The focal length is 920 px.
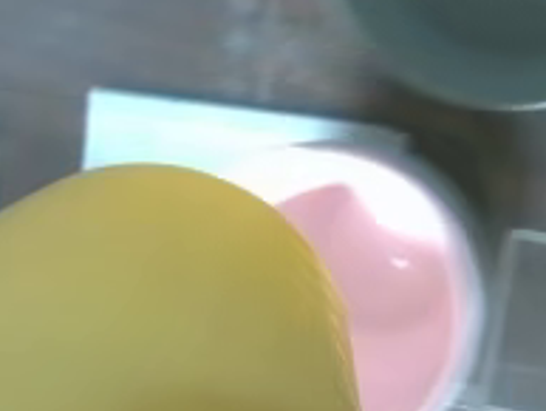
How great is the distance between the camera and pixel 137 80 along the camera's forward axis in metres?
0.359

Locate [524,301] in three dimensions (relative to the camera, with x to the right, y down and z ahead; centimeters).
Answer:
(9.2, 3.5, 32.7)

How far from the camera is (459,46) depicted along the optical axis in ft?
0.976

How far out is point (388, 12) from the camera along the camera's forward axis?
287 millimetres

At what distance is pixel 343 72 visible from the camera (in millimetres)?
336

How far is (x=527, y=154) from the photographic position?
0.322m

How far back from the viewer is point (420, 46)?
0.932ft

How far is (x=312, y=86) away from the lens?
0.340 m

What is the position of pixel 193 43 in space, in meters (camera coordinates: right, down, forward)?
(-0.028, -0.059, 0.352)

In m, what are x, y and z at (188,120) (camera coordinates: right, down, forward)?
(-0.031, -0.031, 0.353)

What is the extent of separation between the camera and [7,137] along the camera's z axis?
0.377m

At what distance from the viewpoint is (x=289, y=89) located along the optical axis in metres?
0.342
